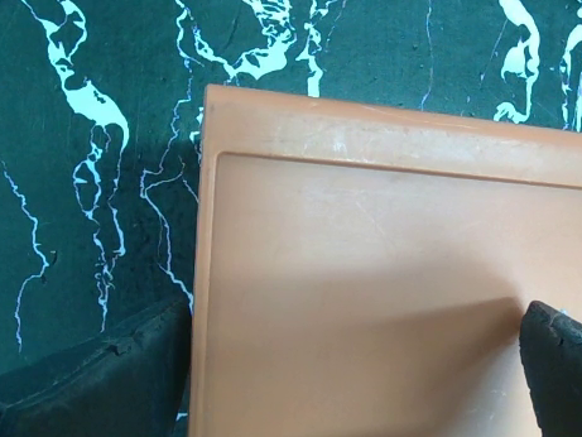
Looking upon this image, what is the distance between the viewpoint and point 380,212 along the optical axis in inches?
5.18

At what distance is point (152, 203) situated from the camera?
0.883ft

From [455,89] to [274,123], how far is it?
0.192 m

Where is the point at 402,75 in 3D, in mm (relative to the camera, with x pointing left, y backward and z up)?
(-58, -281, 74)

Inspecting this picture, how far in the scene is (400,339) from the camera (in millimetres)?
136

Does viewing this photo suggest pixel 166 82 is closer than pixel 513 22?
Yes

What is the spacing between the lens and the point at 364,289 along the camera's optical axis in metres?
0.133

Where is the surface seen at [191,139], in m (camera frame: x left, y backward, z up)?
(0.046, -0.270, 0.037)

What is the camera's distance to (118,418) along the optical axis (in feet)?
0.348

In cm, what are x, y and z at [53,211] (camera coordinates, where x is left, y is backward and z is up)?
(10.6, -26.4, 0.3)

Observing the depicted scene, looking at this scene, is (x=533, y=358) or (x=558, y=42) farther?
(x=558, y=42)

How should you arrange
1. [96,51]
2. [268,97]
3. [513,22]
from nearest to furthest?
[268,97] → [96,51] → [513,22]

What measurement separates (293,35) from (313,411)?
0.641 ft

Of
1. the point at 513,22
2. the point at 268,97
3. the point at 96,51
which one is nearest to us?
the point at 268,97

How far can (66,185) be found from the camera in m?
0.264

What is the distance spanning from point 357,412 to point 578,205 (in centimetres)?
8.1

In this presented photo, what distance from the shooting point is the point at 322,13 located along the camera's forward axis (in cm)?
27.4

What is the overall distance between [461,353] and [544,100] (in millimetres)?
209

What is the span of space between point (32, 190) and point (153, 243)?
0.057 m

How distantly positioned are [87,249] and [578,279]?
0.213 meters

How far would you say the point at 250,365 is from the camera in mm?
131

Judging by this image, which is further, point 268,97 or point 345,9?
point 345,9

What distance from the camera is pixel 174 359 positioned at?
5.38 inches
